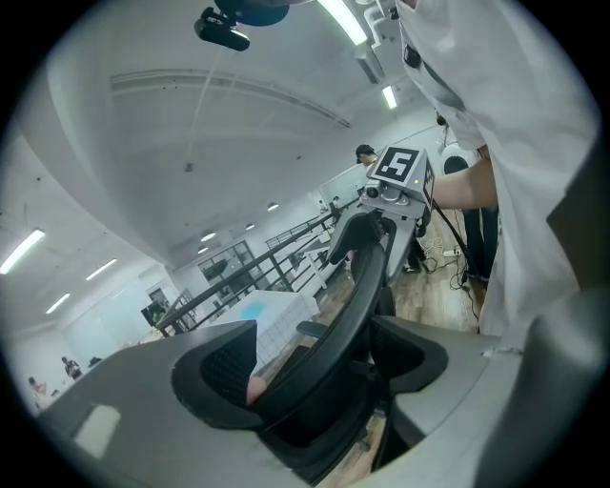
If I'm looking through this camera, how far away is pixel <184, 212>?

134.8 inches from the camera.

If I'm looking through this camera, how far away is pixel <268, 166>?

159.6 inches from the camera.

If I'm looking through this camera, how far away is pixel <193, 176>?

103.9 inches from the camera.

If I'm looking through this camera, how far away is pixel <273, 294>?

44.2 inches from the camera.

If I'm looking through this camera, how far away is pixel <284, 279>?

77.4 inches from the camera.

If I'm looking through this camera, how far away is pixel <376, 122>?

133.3 inches from the camera.

